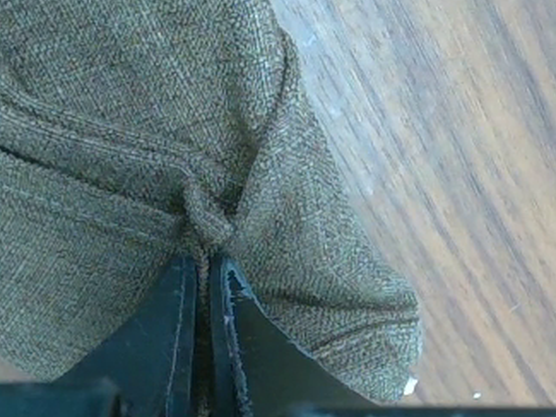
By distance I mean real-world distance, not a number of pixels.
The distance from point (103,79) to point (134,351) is six centimetres.
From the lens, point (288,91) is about fourteen centimetres away.
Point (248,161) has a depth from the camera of fourteen centimetres.
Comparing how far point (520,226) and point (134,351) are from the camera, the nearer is point (134,351).
